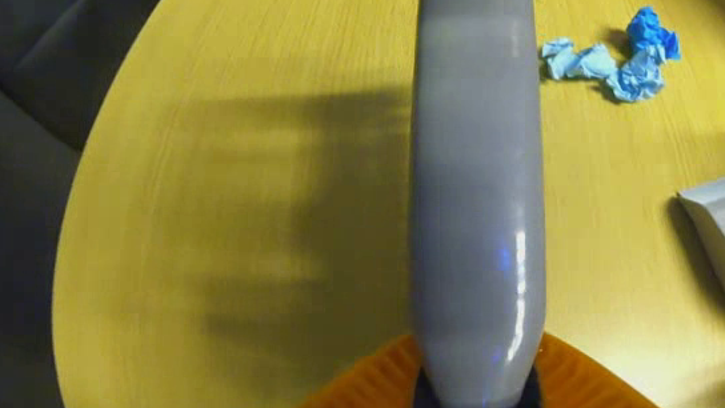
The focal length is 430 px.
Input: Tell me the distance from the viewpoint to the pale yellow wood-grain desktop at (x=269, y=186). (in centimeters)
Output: 25.6
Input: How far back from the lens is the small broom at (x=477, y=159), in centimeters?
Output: 11.0
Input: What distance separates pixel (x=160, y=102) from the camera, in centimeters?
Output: 29.7
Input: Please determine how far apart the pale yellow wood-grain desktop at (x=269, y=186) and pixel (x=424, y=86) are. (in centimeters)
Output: 15.9
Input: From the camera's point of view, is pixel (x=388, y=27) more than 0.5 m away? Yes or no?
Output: no
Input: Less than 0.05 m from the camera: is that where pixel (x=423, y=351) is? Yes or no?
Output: no
